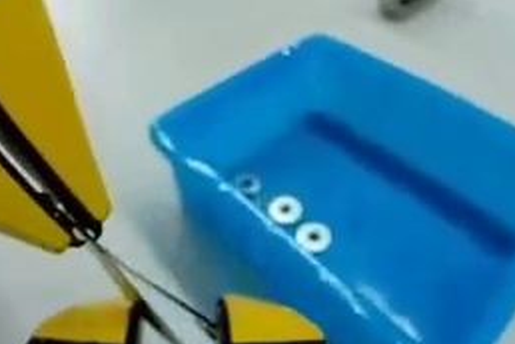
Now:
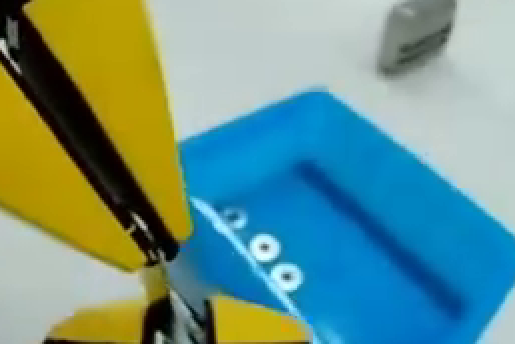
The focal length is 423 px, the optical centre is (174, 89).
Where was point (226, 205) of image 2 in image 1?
[237, 171]
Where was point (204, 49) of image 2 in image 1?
[199, 25]
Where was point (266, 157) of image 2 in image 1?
[273, 115]
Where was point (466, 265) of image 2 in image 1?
[508, 192]
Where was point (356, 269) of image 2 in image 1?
[389, 218]
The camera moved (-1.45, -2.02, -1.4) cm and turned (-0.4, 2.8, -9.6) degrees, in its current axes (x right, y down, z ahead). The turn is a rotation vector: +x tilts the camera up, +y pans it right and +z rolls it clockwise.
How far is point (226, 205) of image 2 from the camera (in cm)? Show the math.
Match in image 1: (237, 171)
Lens distortion: small
With the camera's turn undone = (237, 171) rotated by (0.4, -2.8, 9.6) degrees = (202, 175)
Disparity in y = 175 − 205 = -30 px
Pixels from centre = 175 − 89 = 86 px
Depth = (focal length × move down − pixels from centre × move ahead) ÷ disparity = (423 × (-2.02) − 86 × (-1.4)) ÷ (-30) = (-854.46 − (-120.4)) ÷ (-30) = -734.06 ÷ (-30) = 24.5 cm
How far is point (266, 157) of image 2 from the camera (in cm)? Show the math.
Match in image 1: (273, 115)
Lens distortion: small
With the camera's turn undone = (273, 115) rotated by (0.4, -2.8, 9.6) degrees = (246, 126)
Disparity in y = 126 − 157 = -31 px
Pixels from centre = 126 − 89 = 37 px
Depth = (focal length × move down − pixels from centre × move ahead) ÷ disparity = (423 × (-2.02) − 37 × (-1.4)) ÷ (-31) = (-854.46 − (-51.8)) ÷ (-31) = -802.66 ÷ (-31) = 25.9 cm
